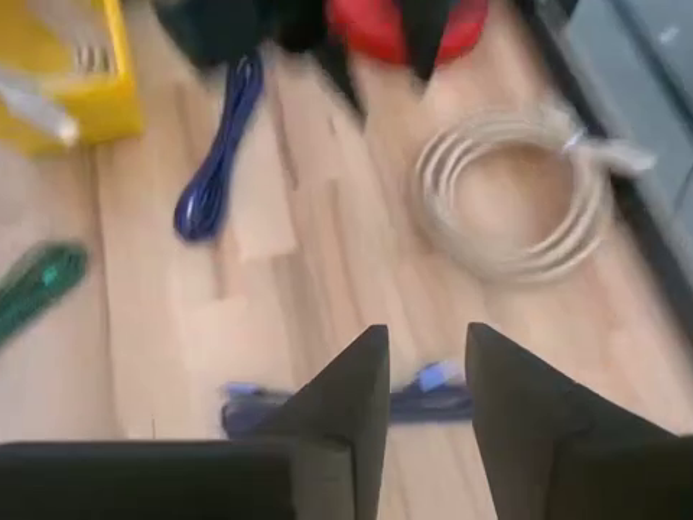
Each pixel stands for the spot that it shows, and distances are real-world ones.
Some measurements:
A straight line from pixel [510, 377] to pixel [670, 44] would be 1.989 m long.
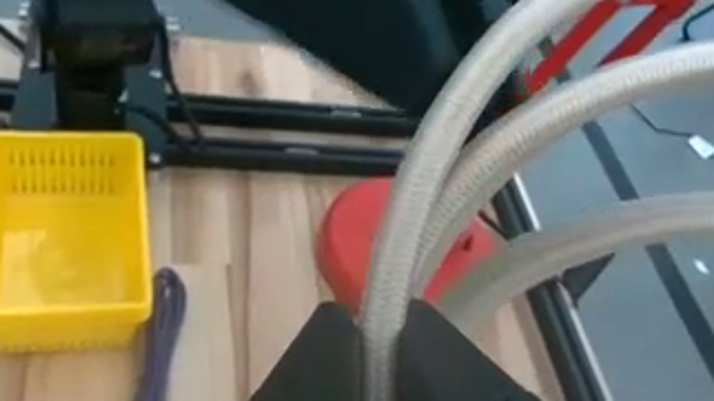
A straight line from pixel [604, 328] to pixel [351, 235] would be 1.354 m long.
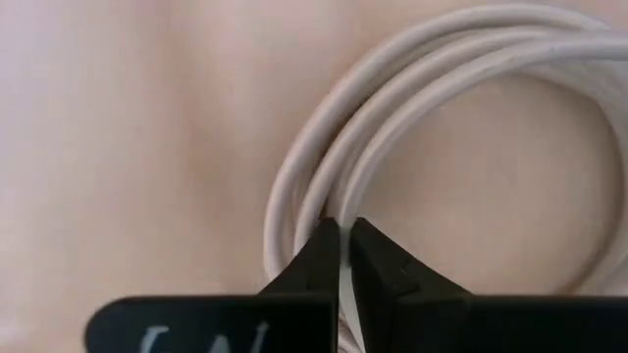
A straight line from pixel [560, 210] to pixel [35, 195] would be 0.193 m long.
